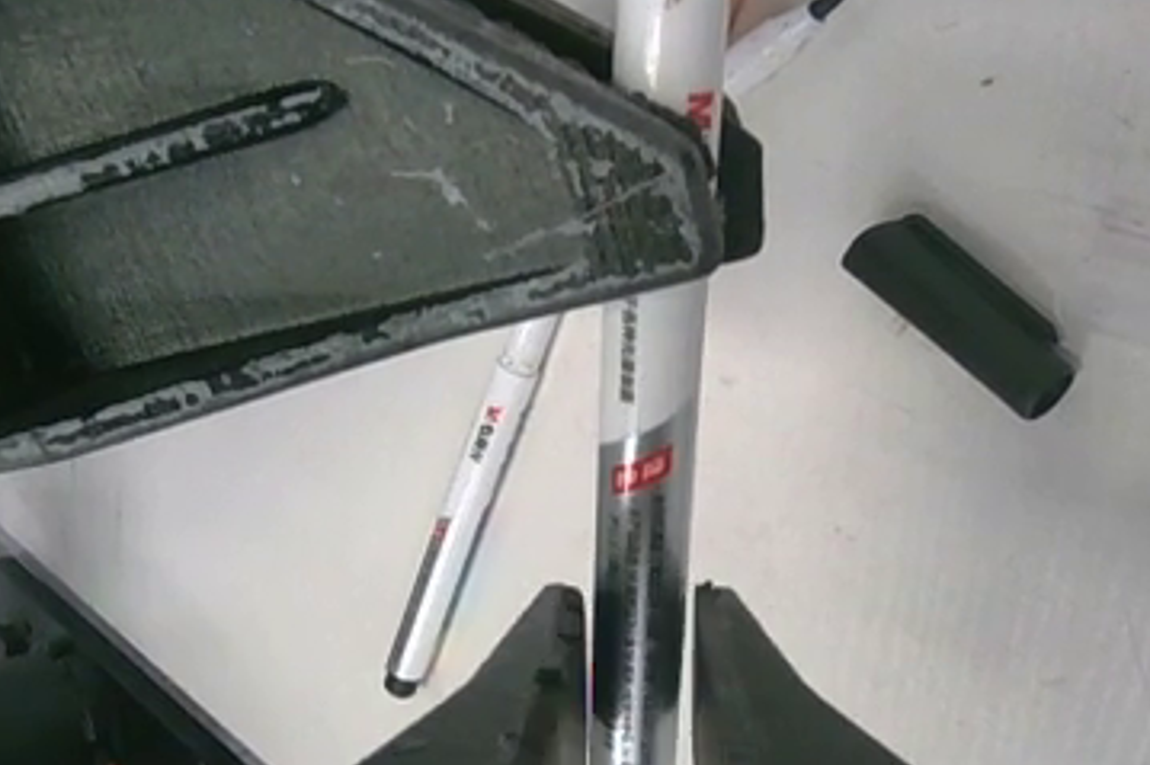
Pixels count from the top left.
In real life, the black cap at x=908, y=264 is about 4cm long.
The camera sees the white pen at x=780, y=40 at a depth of 22cm.
